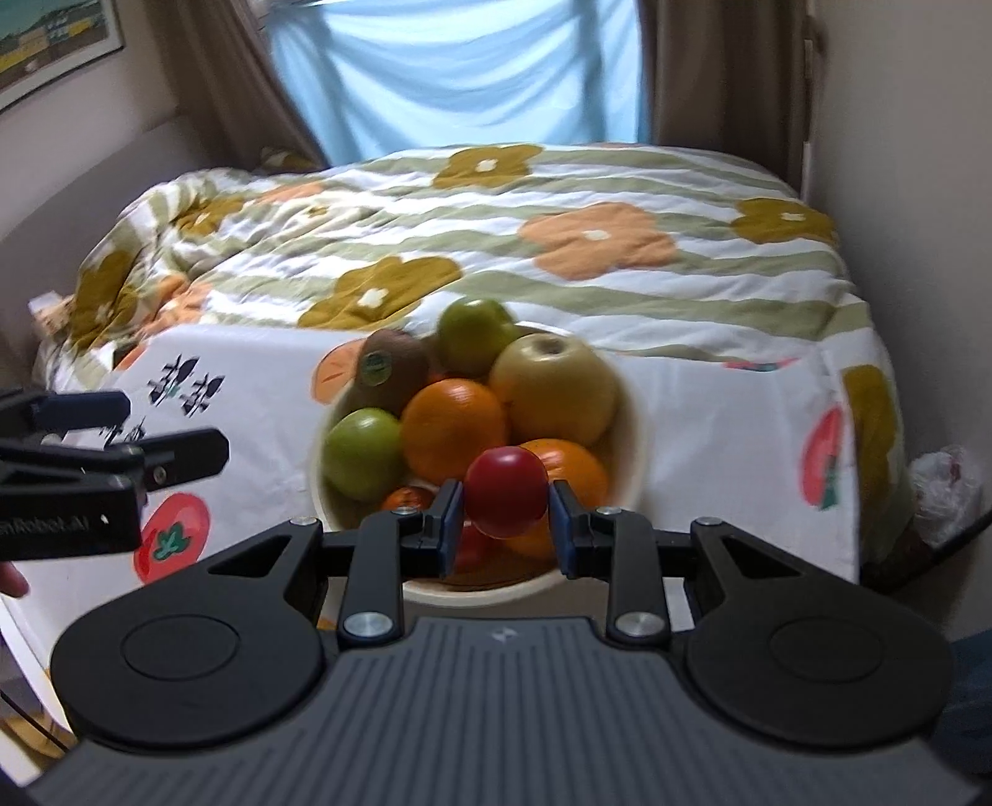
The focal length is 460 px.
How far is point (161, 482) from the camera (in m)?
0.122
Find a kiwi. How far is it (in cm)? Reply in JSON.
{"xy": [394, 362], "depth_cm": 27.7}
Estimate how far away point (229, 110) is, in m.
1.374
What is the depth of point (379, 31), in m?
1.220
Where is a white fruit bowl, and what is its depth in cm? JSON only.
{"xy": [508, 578], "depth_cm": 21.3}
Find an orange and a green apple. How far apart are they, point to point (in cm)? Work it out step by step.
Orange: at (452, 421), depth ≈ 23.0 cm
Green apple: at (359, 457), depth ≈ 24.4 cm
Offset in the image plane ≈ 5.8 cm
Depth offset = 24.4 − 23.0 = 1.4 cm
Total distance = √(offset in the image plane² + depth offset²) = √(5.8² + 1.4²) = 6.0 cm
